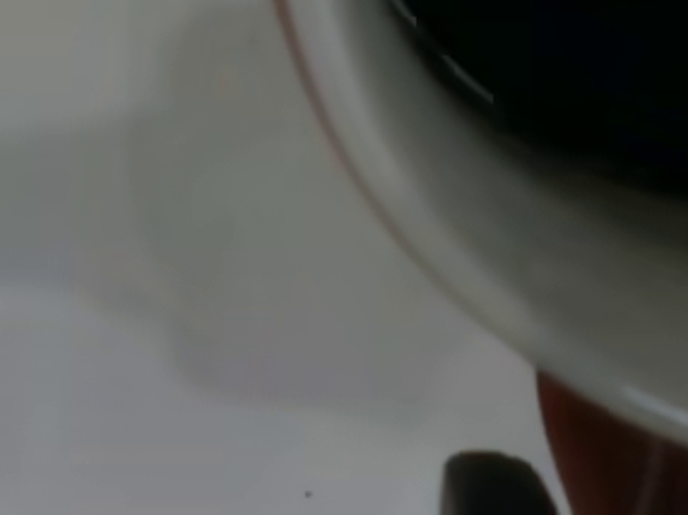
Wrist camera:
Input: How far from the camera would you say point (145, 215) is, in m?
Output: 0.201 meters
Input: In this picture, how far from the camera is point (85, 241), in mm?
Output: 203 millimeters
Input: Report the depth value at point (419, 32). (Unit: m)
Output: 0.175 meters
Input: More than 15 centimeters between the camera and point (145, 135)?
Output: Yes
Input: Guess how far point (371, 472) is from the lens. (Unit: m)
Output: 0.222 meters
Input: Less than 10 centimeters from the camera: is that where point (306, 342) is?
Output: No
